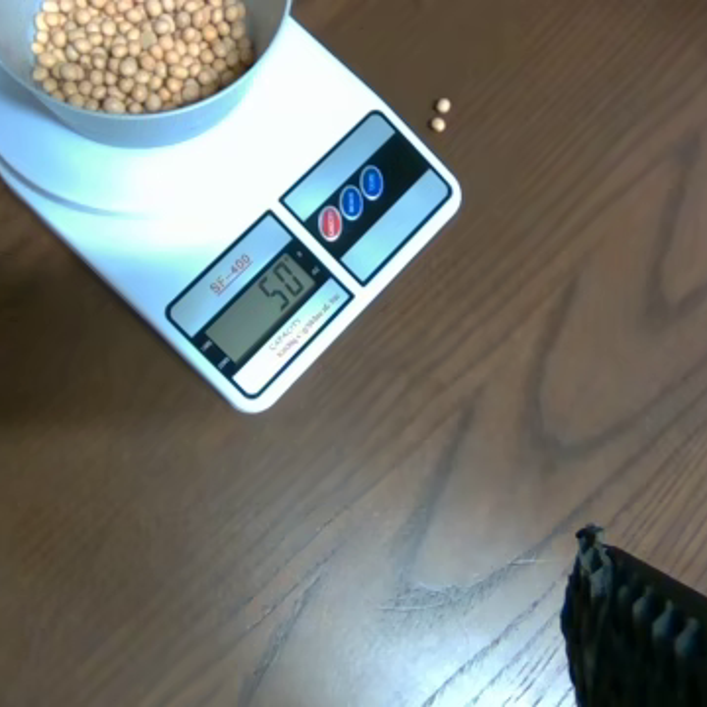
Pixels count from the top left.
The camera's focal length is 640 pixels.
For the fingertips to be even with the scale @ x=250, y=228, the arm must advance 20.9 centimeters.
